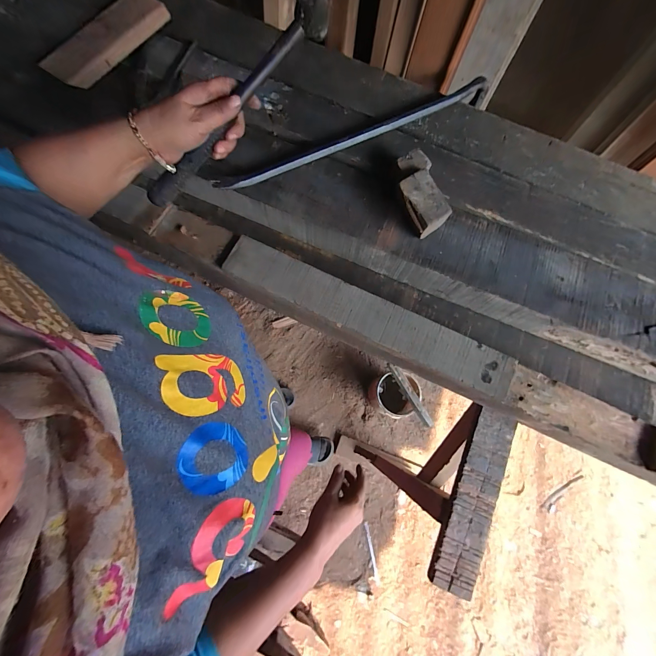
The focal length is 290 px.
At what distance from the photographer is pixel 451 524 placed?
0.548m

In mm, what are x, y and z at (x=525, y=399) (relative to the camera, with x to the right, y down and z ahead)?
(331, 121, 495)

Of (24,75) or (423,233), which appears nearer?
(423,233)

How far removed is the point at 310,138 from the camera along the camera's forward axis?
55.4cm

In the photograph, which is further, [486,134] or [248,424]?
[486,134]

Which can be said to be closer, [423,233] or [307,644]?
[423,233]

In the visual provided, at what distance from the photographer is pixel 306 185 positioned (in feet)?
1.751

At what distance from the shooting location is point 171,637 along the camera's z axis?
176 mm

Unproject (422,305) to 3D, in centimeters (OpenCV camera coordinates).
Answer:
(18.4, -4.4, 57.6)

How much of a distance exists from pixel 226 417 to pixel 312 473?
1077mm

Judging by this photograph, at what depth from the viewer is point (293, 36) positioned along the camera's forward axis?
31.7cm

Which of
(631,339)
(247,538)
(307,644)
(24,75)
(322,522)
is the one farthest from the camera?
(307,644)

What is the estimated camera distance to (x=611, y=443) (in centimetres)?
48.1

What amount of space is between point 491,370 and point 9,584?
54.3cm

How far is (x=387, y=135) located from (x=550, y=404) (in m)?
0.564

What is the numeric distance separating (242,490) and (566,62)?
5.277 feet

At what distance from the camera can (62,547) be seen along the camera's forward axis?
0.123 metres

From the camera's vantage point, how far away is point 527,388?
0.500m

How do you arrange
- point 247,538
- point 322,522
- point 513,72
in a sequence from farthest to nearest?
point 513,72
point 322,522
point 247,538

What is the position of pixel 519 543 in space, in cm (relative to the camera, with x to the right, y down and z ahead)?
(75.0, 84.4, 115.8)

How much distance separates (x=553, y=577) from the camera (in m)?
1.124

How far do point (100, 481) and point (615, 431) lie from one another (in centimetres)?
68.1

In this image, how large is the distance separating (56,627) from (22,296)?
0.130 metres
